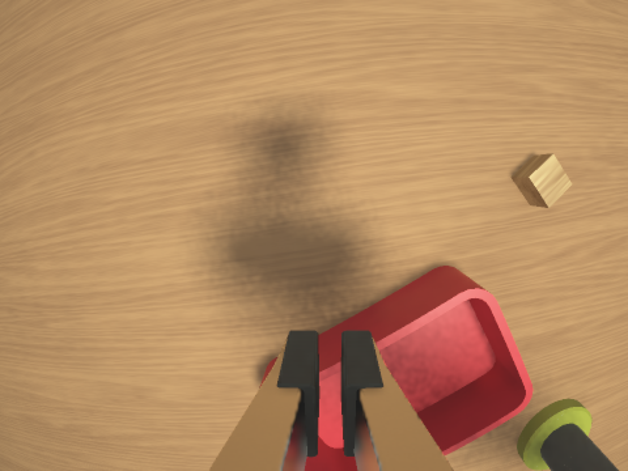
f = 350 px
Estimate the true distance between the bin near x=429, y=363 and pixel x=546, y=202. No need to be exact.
Approximately 161 mm
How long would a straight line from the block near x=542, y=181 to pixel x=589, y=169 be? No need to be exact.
Approximately 81 mm
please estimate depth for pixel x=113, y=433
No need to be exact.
Approximately 314 mm
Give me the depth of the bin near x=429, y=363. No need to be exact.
Approximately 274 mm
